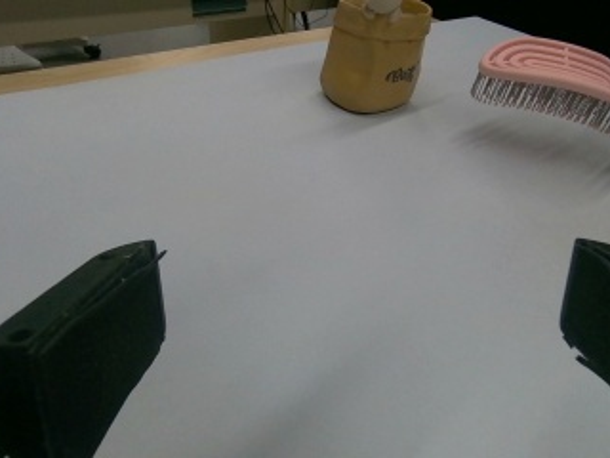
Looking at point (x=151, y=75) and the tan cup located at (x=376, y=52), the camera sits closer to the tan cup located at (x=376, y=52).
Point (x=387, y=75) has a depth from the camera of 323 mm.
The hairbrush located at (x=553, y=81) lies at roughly 274 mm from the camera.
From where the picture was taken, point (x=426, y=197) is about 263 mm away.
